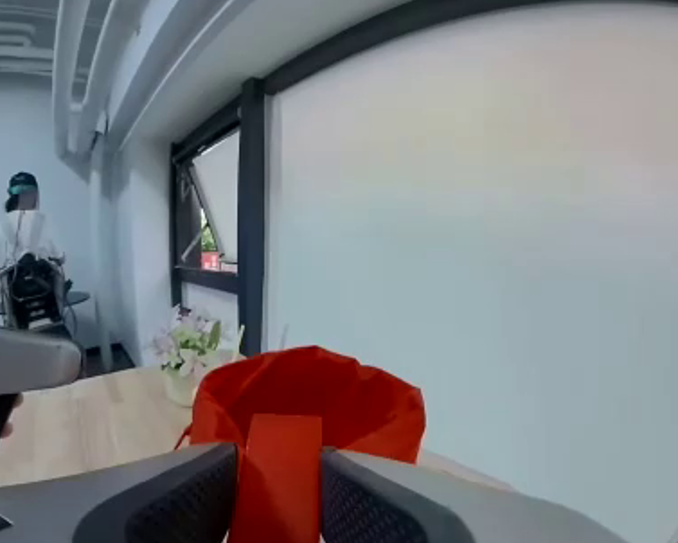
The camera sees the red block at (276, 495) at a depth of 7.8 cm.
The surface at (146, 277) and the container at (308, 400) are 168.1 cm apart.
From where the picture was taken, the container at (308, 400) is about 25.8 cm away.
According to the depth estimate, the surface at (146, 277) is 144.6 cm from the camera.
